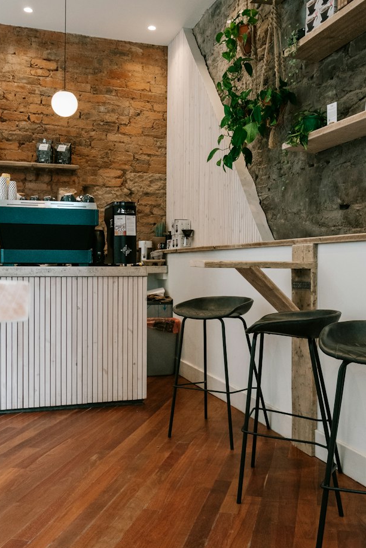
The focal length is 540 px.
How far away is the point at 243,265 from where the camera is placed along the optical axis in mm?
2636

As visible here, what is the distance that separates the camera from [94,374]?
385 cm

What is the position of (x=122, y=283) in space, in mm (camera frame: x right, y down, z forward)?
(-432, 70, 3874)

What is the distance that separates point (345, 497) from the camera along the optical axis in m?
2.44

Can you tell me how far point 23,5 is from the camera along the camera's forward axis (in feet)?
18.3

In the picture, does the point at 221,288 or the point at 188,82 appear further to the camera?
the point at 188,82

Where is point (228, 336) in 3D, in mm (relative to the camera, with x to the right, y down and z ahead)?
(342, 471, 4107)

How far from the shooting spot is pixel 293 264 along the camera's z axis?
2907 millimetres

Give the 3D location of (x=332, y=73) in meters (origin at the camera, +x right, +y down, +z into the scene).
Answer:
(0.95, -1.29, 3.44)

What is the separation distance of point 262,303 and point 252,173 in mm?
1394

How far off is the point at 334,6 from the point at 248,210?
5.49 ft

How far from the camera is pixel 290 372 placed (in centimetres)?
321

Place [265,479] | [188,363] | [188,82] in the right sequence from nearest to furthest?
[265,479], [188,363], [188,82]

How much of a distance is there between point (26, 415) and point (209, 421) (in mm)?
1227

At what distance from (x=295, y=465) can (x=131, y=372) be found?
58.8 inches

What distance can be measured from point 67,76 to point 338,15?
13.3ft

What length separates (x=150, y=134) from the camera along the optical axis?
21.5ft

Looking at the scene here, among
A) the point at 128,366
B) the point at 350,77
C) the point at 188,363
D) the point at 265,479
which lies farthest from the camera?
the point at 188,363

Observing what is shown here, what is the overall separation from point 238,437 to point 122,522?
4.06ft

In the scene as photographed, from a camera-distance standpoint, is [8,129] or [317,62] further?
[8,129]

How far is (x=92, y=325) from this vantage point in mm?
3820

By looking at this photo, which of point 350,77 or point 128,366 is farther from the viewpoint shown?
point 128,366

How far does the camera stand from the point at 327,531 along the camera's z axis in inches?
83.1
